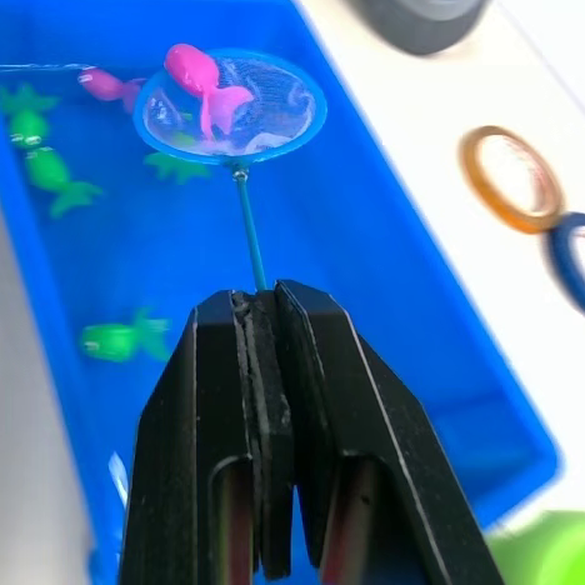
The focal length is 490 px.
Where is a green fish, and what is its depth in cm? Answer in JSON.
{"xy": [49, 173], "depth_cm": 23.9}
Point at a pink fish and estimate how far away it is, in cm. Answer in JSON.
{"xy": [193, 69], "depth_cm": 19.9}
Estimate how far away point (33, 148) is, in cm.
24.5
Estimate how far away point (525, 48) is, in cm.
54.9
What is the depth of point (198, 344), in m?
0.069
